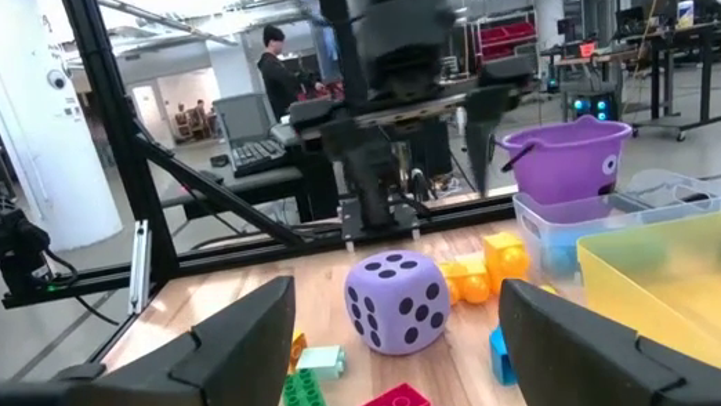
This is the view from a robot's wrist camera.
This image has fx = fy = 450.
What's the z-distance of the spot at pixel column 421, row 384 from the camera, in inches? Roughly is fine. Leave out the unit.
15
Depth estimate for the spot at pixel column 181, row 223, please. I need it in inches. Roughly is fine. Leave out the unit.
44
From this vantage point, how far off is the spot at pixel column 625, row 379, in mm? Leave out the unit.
64
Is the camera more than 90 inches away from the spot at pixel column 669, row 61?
yes
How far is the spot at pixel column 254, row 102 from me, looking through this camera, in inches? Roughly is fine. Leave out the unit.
126
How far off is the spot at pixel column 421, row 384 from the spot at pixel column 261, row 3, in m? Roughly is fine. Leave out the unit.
4.77
